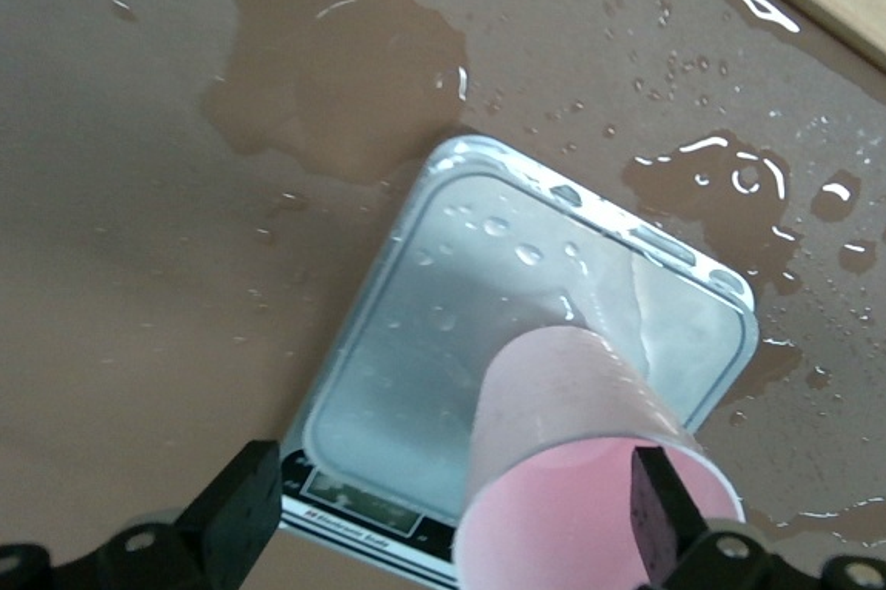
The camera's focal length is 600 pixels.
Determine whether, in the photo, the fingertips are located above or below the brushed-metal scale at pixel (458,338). below
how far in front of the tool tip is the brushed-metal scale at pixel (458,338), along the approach 6 cm
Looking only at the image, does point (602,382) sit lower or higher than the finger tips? higher
